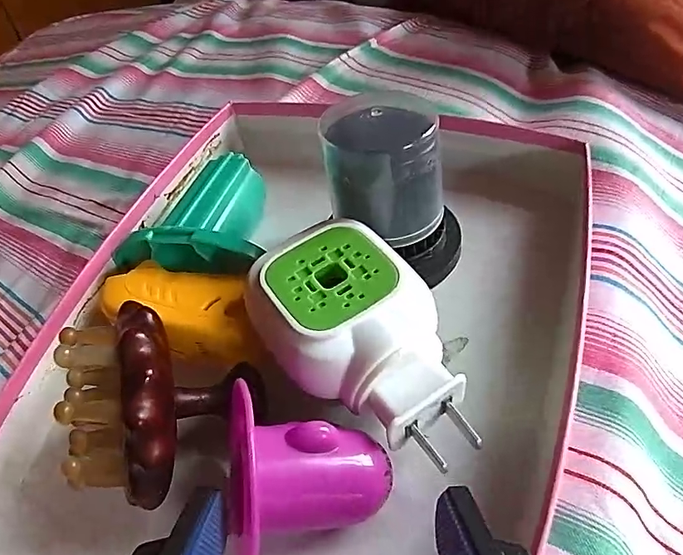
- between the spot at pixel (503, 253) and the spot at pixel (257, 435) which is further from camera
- the spot at pixel (503, 253)
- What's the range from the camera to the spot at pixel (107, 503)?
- 0.158 m
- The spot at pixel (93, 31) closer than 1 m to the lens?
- yes
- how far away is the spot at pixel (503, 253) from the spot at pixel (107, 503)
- 0.186 m
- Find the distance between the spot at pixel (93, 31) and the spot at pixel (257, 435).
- 0.661 m
